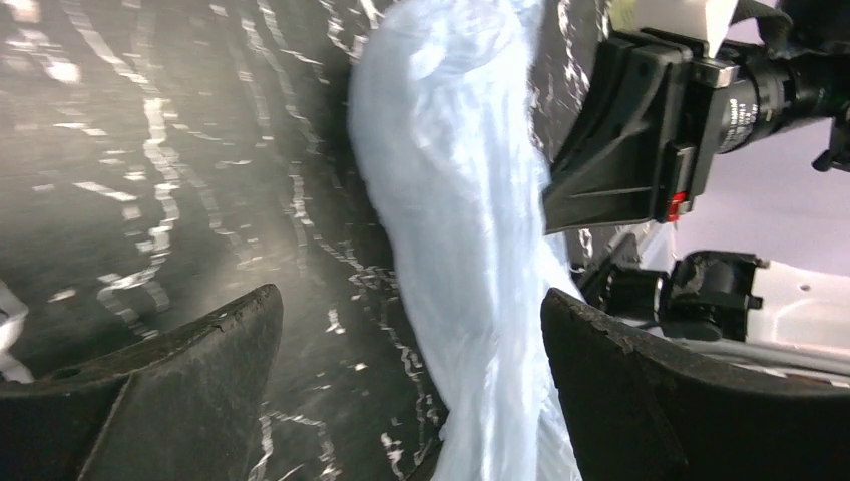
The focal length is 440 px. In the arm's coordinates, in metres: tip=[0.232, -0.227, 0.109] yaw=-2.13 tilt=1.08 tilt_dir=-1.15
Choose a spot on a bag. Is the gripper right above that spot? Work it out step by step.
Bag: pixel (451, 200)
Spot straight below the gripper: (270, 272)
Gap right in the picture ~ 0.047 m
Gap up in the picture ~ 0.036 m
Picture right, in the arm's axes = (cos(yaw), sin(yaw)) = (cos(-2.13), sin(-2.13)) = (-0.531, -0.848)
Picture up, in the arm's axes = (-sin(yaw), cos(yaw)) = (0.848, -0.531)
Move = gap right * picture right + gap up * picture up = 0.047 * (-0.531, -0.848) + 0.036 * (0.848, -0.531) = (0.006, -0.059) m
New position = tip + move = (0.232, -0.227) + (0.006, -0.059) = (0.238, -0.286) m
Distance to move = sqrt(0.006**2 + (-0.059)**2) = 0.059 m
Lined up (within 0.02 m)? 0.059 >= 0.02, so no
